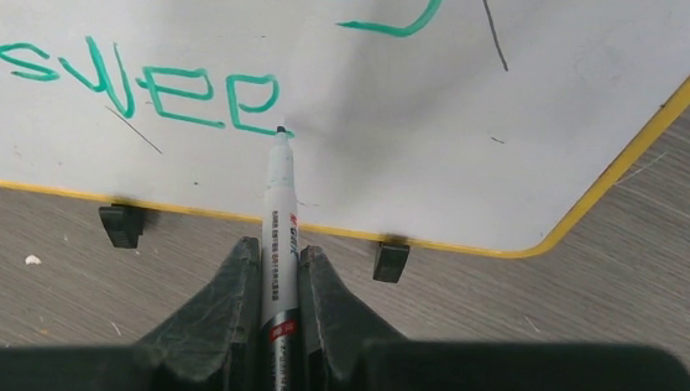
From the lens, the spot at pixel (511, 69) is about 6 inches away.
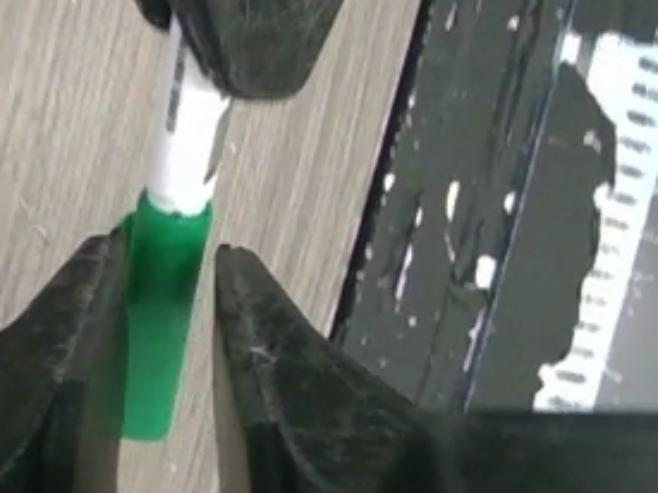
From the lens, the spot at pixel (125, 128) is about 13 inches away.
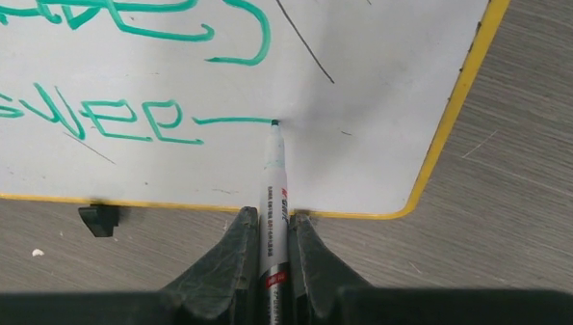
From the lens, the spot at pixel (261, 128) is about 8 inches away.
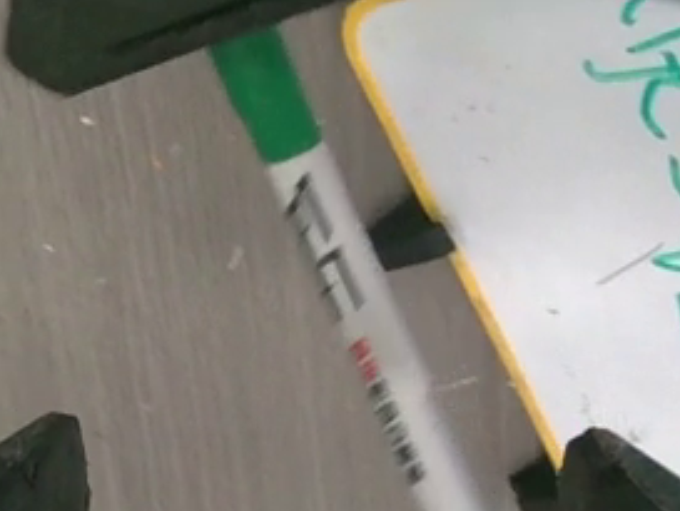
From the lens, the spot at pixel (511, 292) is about 16 inches away.
